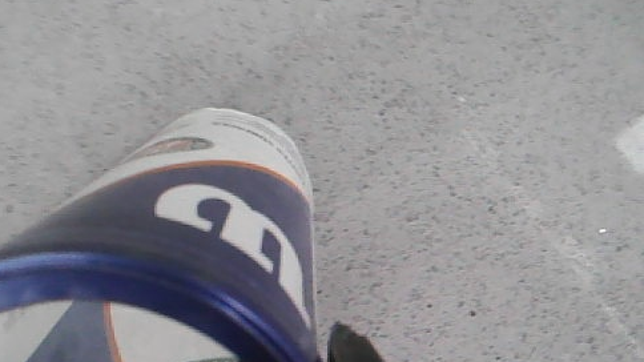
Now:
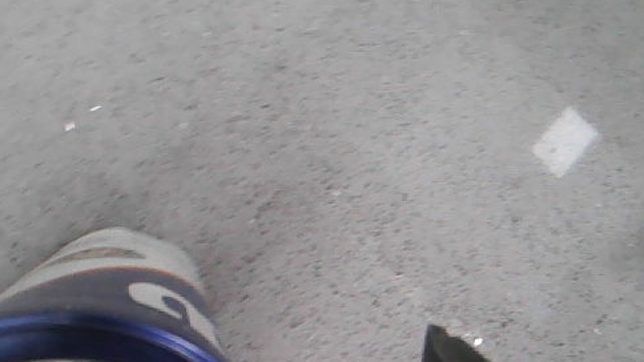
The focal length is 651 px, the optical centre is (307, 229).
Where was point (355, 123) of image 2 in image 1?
[487, 32]
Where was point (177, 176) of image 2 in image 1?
[309, 63]
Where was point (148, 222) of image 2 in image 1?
[279, 105]
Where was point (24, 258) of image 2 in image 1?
[164, 122]
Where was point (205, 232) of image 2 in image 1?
[331, 120]
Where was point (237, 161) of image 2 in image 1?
[367, 56]
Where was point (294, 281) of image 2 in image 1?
[413, 178]
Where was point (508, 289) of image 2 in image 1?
[628, 214]
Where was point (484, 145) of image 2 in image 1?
[616, 70]
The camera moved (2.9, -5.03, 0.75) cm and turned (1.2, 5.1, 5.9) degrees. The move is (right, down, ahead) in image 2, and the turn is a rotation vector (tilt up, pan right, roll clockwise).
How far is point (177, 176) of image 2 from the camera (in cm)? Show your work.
In image 1: (309, 63)
Lens distortion: small
With the camera's turn undone = (309, 63) rotated by (-1.2, -5.1, -5.9) degrees = (235, 80)
Disparity in y = 80 - 176 = -96 px
Pixels from centre = 80 - 229 = -149 px
Depth = (focal length * move down - pixels from centre * move ahead) / disparity = (651 * (-5.03) - (-149) * 0.75) / (-96) = (-3274.53 - (-111.75)) / (-96) = -3162.78 / (-96) = 32.9 cm
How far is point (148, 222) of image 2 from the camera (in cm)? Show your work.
In image 1: (279, 105)
Lens distortion: small
With the camera's turn undone = (279, 105) rotated by (-1.2, -5.1, -5.9) degrees = (209, 125)
Disparity in y = 125 - 222 = -97 px
Pixels from centre = 125 - 229 = -104 px
Depth = (focal length * move down - pixels from centre * move ahead) / disparity = (651 * (-5.03) - (-104) * 0.75) / (-97) = (-3274.53 - (-78)) / (-97) = -3196.53 / (-97) = 33.0 cm
